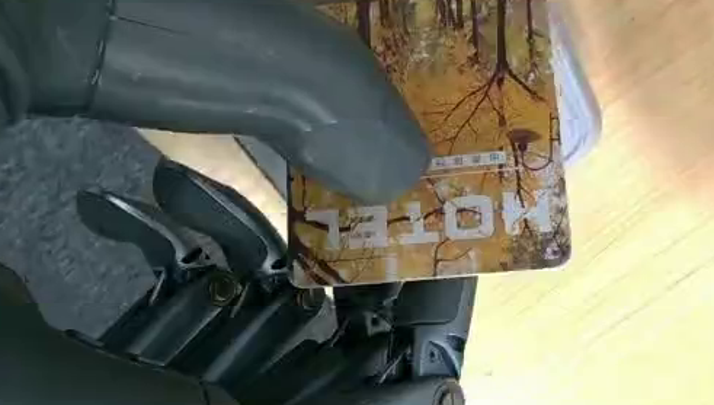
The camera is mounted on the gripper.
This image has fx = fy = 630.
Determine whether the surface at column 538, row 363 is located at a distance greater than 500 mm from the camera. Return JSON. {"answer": false}
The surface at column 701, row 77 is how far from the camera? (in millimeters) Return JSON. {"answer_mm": 216}
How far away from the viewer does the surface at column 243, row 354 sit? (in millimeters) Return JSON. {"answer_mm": 136}
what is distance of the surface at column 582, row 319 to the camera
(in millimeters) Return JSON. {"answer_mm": 261}
